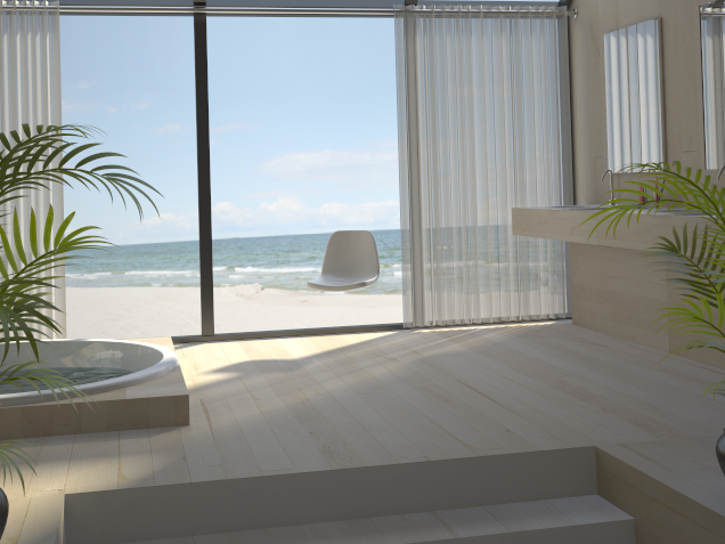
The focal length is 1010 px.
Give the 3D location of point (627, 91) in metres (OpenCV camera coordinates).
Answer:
(1.59, -1.08, 5.99)

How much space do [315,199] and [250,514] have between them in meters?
13.4

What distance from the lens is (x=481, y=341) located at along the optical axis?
6098mm

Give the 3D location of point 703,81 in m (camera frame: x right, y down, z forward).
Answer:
(1.79, -1.00, 5.25)

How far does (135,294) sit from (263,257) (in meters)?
2.15

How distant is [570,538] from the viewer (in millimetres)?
3417

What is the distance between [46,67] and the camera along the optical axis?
19.3 feet

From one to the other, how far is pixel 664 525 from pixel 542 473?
51 centimetres

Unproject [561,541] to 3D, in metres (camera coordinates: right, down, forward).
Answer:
(0.65, 0.87, 3.41)

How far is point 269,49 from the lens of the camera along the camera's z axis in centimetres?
1640

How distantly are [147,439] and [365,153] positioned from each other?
42.6ft

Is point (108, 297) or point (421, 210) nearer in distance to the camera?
point (421, 210)

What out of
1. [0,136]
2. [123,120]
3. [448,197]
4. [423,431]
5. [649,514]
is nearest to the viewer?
[0,136]

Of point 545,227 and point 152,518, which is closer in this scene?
point 152,518

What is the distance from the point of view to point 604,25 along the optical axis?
625cm

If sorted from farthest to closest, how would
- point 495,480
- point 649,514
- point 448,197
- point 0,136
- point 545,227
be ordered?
point 448,197, point 545,227, point 495,480, point 649,514, point 0,136

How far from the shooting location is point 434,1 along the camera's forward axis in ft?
21.5

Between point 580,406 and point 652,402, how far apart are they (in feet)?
1.05

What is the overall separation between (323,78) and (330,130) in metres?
0.88

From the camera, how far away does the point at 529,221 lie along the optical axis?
6278mm

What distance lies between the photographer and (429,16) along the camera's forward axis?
6.44m

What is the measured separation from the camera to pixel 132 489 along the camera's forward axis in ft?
11.0

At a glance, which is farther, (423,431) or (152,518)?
(423,431)
